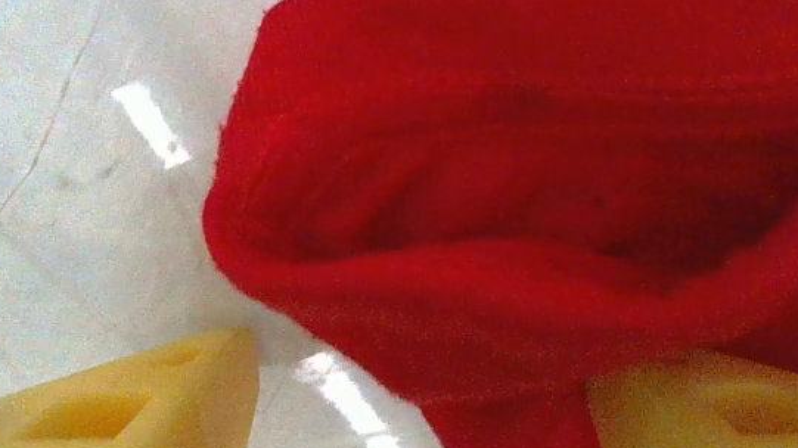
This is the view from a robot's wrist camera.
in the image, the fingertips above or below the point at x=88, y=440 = Above
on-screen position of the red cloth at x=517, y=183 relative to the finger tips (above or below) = Above
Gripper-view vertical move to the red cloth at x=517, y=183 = Up
